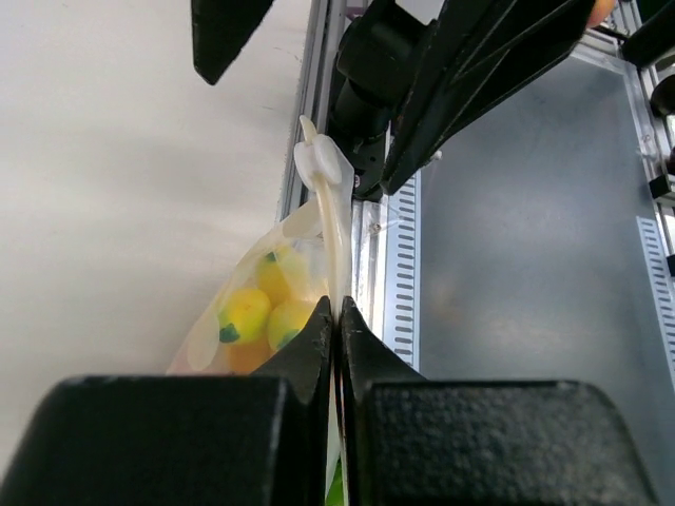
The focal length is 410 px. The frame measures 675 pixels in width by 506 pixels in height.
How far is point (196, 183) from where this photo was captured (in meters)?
0.404

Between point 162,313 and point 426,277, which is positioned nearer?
point 162,313

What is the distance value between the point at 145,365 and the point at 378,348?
301mm

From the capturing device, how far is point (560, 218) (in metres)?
0.537

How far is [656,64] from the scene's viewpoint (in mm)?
728

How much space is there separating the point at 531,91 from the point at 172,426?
0.698 meters

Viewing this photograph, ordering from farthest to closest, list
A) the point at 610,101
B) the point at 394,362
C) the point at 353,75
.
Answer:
the point at 610,101, the point at 353,75, the point at 394,362

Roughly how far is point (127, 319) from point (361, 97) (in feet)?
0.952

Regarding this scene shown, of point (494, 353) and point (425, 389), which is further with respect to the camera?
point (494, 353)

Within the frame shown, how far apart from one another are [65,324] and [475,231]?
42.1cm

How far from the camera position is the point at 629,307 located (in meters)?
0.520

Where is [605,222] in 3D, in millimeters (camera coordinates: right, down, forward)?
(363, -46, 561)

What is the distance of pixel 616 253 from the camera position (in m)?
0.547

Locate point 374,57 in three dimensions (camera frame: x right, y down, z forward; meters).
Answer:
(0.029, -0.172, 0.354)

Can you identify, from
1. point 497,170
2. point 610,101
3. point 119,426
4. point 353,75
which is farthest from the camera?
point 610,101

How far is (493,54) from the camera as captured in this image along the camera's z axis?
0.125 metres

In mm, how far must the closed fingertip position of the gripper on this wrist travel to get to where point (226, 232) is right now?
273

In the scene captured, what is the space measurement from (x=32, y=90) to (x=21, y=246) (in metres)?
0.159

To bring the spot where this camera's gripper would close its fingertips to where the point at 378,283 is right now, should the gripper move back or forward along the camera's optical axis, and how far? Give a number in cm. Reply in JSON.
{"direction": "forward", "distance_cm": 27.6}

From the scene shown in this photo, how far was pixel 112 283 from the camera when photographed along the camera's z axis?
0.351 metres

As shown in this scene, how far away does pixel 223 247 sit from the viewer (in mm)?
390

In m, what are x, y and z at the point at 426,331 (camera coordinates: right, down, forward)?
(0.088, 0.077, 0.423)

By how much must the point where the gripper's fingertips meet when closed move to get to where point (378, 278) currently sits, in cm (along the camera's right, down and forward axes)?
(4.0, 0.6, 27.8)

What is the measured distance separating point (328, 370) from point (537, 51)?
131 millimetres

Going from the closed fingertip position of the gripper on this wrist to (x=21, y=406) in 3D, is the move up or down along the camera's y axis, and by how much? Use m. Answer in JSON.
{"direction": "down", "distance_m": 0.094}

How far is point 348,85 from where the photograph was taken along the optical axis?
395 mm

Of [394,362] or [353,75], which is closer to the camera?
[394,362]
